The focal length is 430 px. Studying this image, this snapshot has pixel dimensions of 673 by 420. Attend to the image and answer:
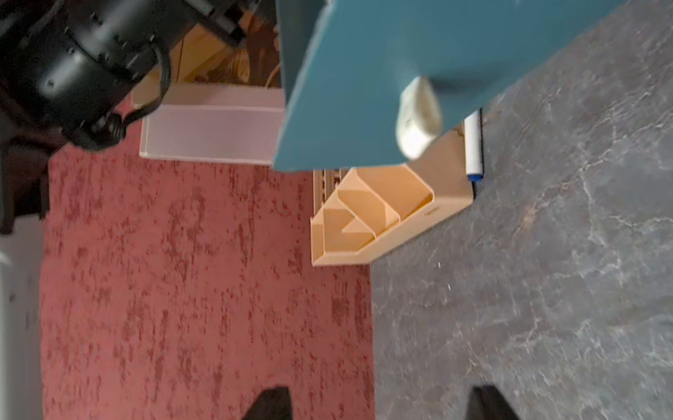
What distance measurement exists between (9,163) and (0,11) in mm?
81

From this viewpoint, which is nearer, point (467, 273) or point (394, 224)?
point (467, 273)

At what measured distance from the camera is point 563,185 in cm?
29.7

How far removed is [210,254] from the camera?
71.2 cm

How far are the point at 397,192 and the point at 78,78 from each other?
0.310 meters

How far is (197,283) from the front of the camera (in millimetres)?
699

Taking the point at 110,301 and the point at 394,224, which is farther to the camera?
the point at 110,301

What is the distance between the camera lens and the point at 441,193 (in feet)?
1.290

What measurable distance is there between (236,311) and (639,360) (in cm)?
57.2

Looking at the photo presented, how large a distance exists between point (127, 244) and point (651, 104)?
680mm

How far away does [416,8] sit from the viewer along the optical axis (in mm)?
92

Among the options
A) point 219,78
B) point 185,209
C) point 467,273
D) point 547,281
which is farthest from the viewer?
point 185,209

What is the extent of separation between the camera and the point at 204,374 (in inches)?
26.69

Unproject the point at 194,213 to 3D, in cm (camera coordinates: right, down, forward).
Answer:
(-22.6, 0.2, 71.8)

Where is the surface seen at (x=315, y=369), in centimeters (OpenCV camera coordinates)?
(-3.1, 23.5, 71.9)

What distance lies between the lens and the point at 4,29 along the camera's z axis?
0.858ft

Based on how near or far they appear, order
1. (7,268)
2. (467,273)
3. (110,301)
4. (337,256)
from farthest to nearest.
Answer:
(110,301)
(337,256)
(467,273)
(7,268)

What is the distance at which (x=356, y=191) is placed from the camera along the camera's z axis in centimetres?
54.6

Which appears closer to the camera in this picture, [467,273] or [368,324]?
[467,273]

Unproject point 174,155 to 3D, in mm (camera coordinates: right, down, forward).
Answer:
(-161, -53, 447)

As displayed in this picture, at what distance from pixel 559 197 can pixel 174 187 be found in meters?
0.594

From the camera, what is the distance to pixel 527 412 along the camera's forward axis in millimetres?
335

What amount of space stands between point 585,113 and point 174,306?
61.2cm
